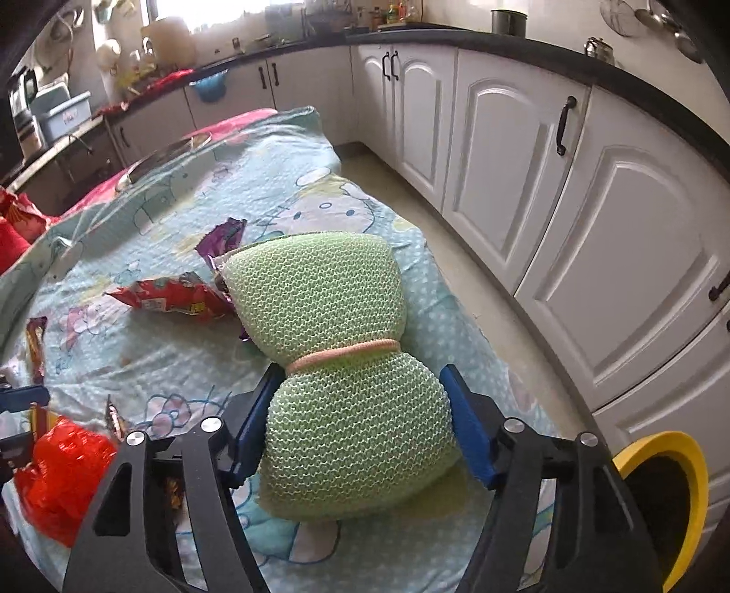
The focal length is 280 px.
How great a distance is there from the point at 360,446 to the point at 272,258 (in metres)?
0.084

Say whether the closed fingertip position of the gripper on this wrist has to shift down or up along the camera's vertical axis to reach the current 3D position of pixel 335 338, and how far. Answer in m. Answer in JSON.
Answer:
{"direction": "up", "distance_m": 0.022}

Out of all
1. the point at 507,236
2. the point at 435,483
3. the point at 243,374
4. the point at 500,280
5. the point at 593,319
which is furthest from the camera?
the point at 500,280

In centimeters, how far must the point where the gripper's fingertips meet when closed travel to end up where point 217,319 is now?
9.5

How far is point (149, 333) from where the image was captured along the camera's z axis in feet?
0.489

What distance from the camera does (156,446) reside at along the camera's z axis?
61 mm

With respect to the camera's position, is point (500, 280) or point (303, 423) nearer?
point (303, 423)

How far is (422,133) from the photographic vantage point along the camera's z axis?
0.840m

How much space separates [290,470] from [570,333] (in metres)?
0.678

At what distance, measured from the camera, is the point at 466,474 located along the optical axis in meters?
0.098

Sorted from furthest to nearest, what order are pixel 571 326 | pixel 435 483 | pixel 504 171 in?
pixel 504 171, pixel 571 326, pixel 435 483

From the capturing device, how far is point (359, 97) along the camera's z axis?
115.8 cm

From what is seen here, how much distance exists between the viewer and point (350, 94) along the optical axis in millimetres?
1177

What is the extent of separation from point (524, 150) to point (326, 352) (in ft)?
2.080

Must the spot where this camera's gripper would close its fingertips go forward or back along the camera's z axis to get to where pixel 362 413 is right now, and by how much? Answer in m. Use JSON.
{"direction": "back", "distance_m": 0.041}

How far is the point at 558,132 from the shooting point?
14.12 inches

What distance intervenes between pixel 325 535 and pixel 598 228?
0.588m

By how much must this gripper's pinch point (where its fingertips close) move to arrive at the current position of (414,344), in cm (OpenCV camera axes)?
(2.5, -1.4, 0.9)

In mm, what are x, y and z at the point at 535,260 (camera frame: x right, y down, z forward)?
(418, -95, 582)

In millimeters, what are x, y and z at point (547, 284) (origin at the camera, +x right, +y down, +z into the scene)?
(440, -36, 565)

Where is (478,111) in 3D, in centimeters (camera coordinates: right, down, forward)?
(29.4, -47.6, 54.9)

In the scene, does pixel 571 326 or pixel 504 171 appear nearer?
pixel 571 326

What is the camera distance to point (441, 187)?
87.2cm

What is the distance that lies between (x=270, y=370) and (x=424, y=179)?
102.0 cm

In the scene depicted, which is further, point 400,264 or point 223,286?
point 400,264

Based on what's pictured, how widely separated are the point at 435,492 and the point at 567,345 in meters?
0.644

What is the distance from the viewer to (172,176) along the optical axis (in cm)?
25.1
